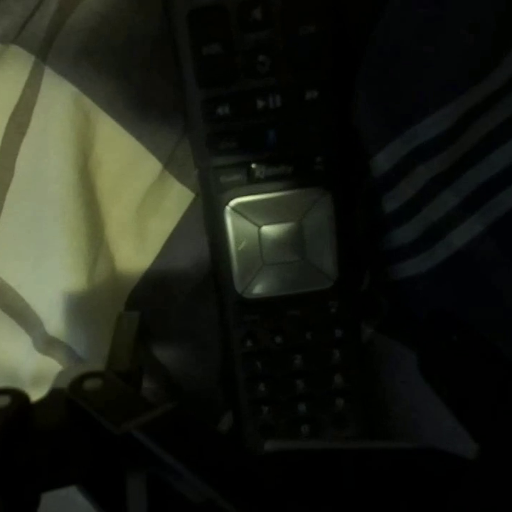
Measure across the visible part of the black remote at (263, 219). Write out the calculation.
True size: about 4.1 cm
Opposite edges: (207, 229), (342, 207)
Size in the image = sqrt((342 - 207)^2 + (229 - 207)^2) = 137 px
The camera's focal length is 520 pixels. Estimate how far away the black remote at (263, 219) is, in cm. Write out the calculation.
Depth = focal length * true size / size in the image = 520 * 4.1 / 137 = 15.6 cm
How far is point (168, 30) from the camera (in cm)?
15.3
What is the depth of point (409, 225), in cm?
15.5
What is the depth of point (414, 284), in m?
0.164
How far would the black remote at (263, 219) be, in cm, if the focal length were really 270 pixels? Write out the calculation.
Depth = focal length * true size / size in the image = 270 * 4.1 / 137 = 8.1 cm
